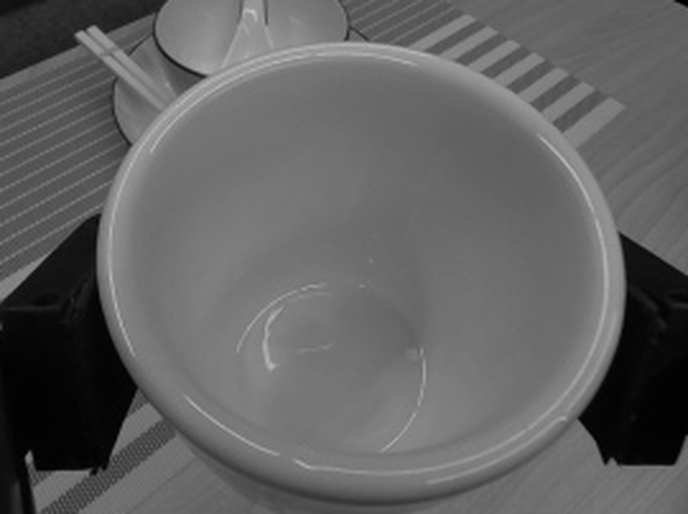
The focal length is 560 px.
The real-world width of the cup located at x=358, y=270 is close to 7 cm.
